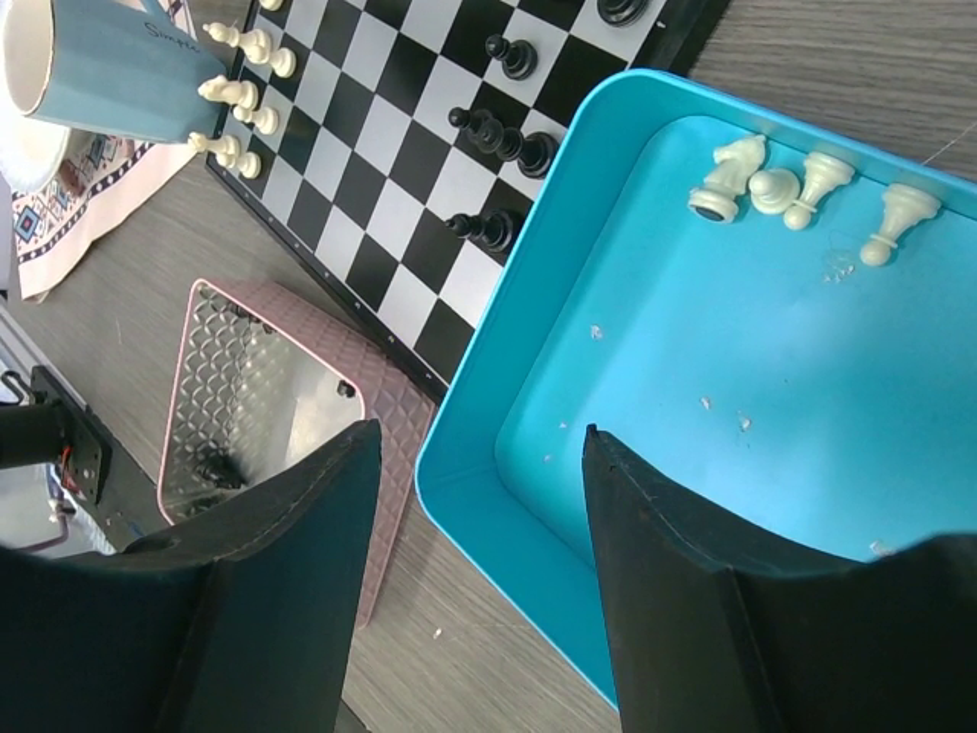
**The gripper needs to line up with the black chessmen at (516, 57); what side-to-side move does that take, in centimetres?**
right: 1.3

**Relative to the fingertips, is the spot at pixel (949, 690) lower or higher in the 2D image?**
lower

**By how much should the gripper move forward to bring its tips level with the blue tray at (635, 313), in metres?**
0.092

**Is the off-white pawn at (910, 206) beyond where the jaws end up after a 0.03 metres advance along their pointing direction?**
yes

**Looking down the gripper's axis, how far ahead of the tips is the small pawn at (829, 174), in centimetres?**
8.7

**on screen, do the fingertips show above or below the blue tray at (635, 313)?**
below

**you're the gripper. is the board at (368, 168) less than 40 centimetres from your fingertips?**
yes

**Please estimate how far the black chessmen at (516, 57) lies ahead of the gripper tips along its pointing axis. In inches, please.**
6.8

